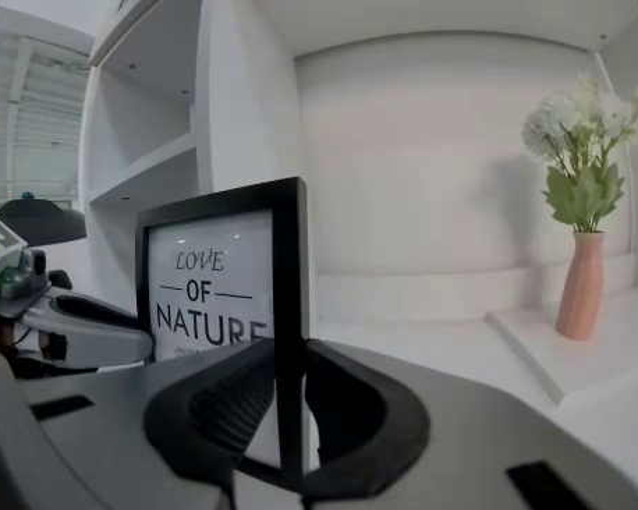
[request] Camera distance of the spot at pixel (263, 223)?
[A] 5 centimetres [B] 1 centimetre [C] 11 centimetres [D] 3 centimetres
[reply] [C] 11 centimetres
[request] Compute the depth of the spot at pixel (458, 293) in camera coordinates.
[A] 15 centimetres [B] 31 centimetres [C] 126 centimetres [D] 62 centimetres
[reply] [B] 31 centimetres
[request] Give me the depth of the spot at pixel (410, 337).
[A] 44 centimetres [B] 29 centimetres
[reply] [B] 29 centimetres
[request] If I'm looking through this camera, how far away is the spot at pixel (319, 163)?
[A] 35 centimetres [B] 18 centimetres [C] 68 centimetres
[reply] [A] 35 centimetres
